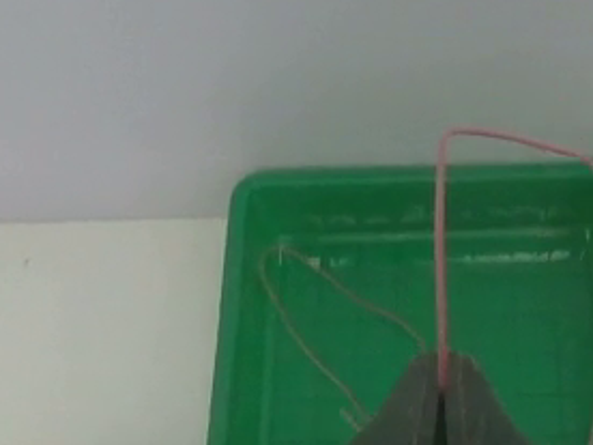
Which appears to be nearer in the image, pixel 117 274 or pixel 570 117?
pixel 570 117

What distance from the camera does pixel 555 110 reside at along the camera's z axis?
0.472 metres

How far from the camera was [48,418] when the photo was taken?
562 millimetres

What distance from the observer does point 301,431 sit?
51.8 cm

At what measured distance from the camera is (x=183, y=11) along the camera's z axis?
0.442 meters

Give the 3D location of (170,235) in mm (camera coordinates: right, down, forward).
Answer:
(-87, 9, 616)

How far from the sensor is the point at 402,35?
436 millimetres

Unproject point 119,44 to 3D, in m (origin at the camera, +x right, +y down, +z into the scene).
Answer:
(-0.091, -0.093, 0.469)

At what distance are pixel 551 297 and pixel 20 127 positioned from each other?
1.140 ft

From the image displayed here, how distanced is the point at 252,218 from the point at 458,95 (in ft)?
0.515

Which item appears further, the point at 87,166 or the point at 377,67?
the point at 87,166

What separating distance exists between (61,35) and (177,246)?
0.186 metres

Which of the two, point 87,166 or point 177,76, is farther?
point 87,166

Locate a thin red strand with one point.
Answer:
[439,237]

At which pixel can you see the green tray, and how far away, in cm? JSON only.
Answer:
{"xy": [402, 181], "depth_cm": 52.7}

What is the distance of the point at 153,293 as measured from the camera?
59.5 cm

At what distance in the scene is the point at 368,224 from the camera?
563mm

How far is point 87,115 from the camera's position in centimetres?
52.5

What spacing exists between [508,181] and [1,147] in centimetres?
31.8
